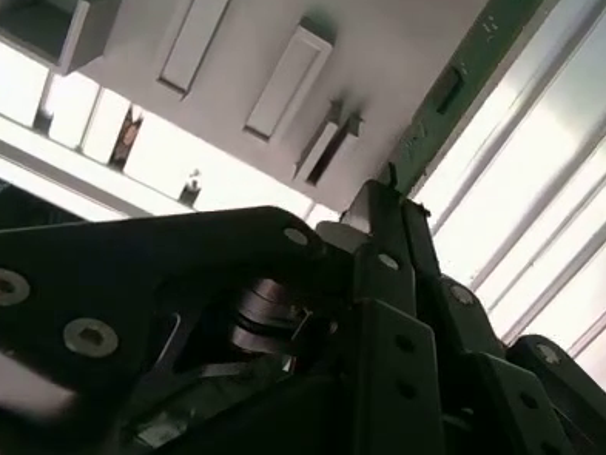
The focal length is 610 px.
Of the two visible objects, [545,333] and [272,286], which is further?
[545,333]

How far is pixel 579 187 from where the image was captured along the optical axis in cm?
30.1

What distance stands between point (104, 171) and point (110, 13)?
8.8 cm

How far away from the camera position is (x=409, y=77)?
0.912 ft

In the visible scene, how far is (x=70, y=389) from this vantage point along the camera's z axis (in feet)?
0.22

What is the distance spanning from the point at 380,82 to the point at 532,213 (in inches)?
4.23

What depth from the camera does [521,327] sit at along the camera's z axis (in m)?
0.35

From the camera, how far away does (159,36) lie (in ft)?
0.92

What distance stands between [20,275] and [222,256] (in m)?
0.03

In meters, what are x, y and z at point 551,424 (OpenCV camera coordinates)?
(0.037, 0.029, 0.087)

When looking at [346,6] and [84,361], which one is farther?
[346,6]

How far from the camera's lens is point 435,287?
5.04 inches

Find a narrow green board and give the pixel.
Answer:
(497, 30)

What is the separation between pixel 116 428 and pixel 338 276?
0.184ft

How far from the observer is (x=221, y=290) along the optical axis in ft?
0.34

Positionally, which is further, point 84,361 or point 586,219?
point 586,219

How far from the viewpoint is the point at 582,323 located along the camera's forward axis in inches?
13.42

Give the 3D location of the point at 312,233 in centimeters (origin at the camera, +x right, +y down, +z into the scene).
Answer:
(0.2, 0.1, 12.3)
